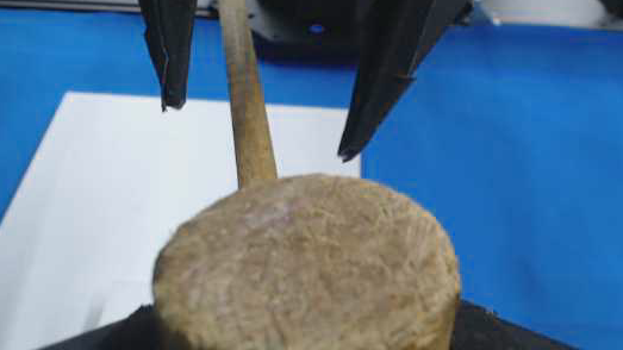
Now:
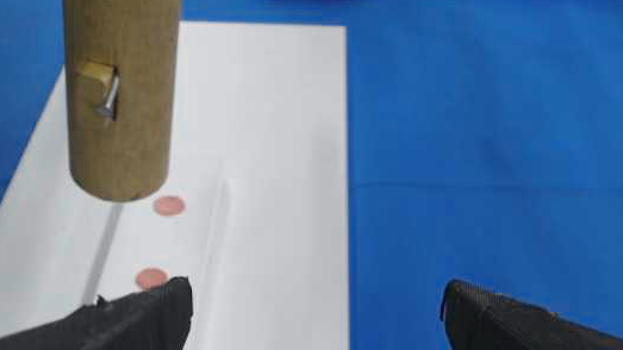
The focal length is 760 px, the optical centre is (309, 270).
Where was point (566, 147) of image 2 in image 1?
[617, 262]
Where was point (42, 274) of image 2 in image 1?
out of view
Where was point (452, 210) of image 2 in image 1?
out of view
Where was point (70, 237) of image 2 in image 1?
out of view
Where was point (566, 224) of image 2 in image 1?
out of view
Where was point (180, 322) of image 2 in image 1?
on the gripper
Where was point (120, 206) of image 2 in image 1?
hidden
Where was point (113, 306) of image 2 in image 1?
on the gripper
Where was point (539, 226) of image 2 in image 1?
out of view
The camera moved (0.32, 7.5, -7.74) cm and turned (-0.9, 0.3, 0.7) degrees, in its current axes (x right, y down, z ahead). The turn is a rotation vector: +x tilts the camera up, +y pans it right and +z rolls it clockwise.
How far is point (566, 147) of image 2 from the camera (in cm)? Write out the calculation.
In image 1: (617, 262)
Lens distortion: small
Without the rotation = (617, 262) rotated by (0.9, -0.3, -0.7) degrees = (612, 246)
Parallax in y = 246 - 147 = 99 px
Pixels from centre = 246 - 270 = -24 px
Depth = (focal length · move down - pixels from centre · move ahead) / parallax = (760 · 7.5 - (-24) · (-7.74)) / 99 = (5700 - 185.76) / 99 = 5514.24 / 99 = 55.7 cm
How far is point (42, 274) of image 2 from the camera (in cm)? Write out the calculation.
In image 1: out of view, so can't triangulate
Depth ≈ 44.8 cm
